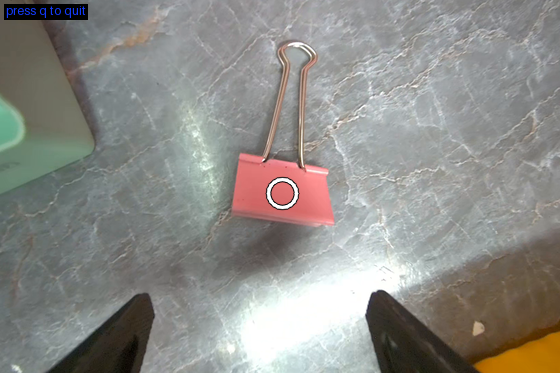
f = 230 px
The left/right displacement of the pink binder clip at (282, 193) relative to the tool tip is 12 mm right.
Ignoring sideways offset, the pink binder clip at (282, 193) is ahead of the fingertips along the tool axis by 40 mm.
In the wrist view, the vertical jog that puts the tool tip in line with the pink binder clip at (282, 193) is 25 mm up.
